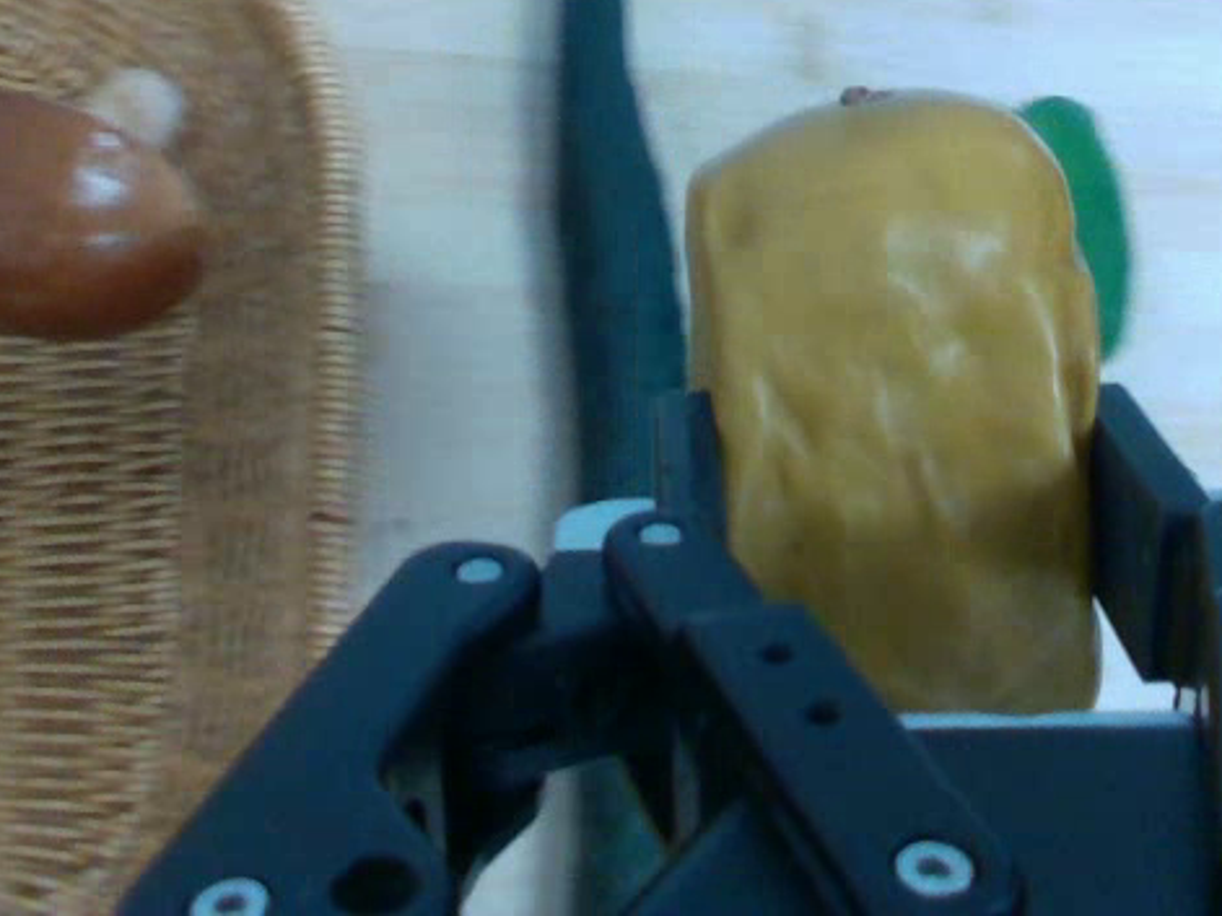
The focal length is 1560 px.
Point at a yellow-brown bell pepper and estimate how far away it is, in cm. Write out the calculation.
Position in the image: (898, 374)
Edge pixels: (709, 400), (1096, 400)
Size in the image = 1096 − 709 = 387 px
True size ≈ 4.4 cm
Distance from the camera = focal length × true size / size in the image = 1560 × 4.4 / 387 = 17.7 cm
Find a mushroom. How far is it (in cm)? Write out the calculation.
Position in the image: (55, 214)
Edge pixels: (44, 99), (75, 338)
Size in the image = √((75 − 44)² + (338 − 99)²) = 241 px
True size ≈ 5.9 cm
Distance from the camera = focal length × true size / size in the image = 1560 × 5.9 / 241 = 38.2 cm
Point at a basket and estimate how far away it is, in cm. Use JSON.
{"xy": [71, 657], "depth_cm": 40.6}
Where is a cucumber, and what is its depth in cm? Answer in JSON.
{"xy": [618, 281], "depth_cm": 43.9}
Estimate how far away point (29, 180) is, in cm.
37.8
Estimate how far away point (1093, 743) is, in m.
0.114
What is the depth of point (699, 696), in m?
0.117
